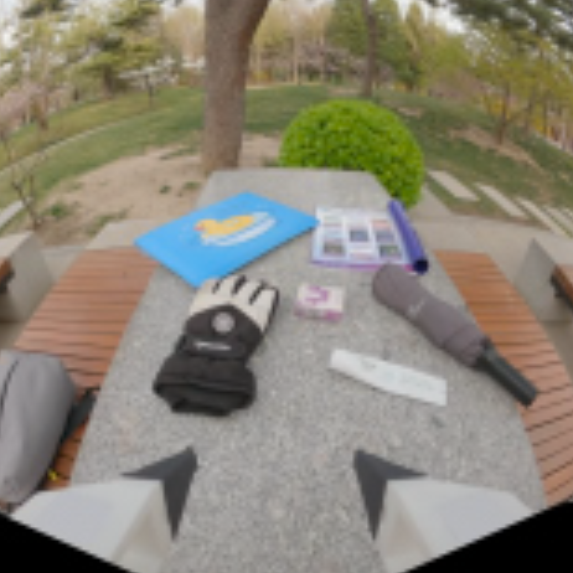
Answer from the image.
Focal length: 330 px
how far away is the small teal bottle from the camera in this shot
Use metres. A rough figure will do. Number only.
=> Not in frame
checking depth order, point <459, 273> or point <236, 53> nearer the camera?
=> point <459, 273>
